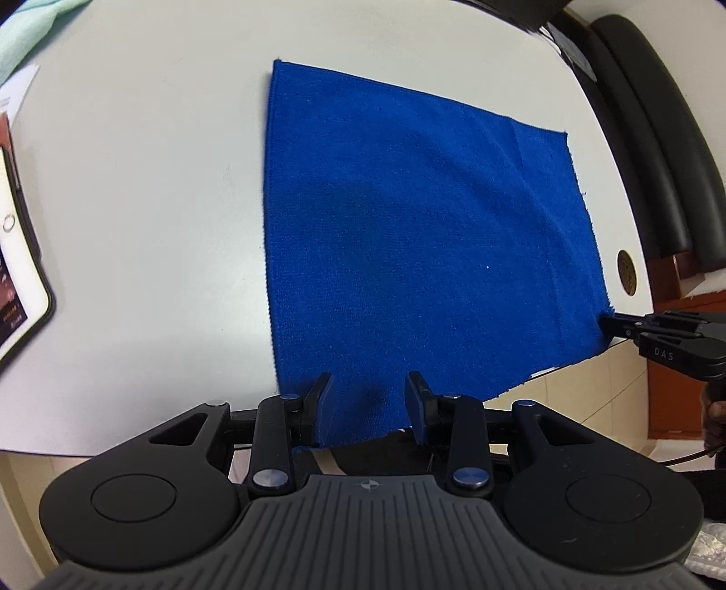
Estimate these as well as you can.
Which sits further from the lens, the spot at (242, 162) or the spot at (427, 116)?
the spot at (427, 116)

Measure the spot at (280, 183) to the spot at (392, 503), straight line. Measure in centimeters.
17.6cm

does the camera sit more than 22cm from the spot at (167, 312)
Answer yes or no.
no

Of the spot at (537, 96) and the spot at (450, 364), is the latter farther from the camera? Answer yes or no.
no

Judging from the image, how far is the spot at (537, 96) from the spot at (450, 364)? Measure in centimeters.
33.3cm

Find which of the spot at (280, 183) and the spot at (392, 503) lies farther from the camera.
the spot at (280, 183)

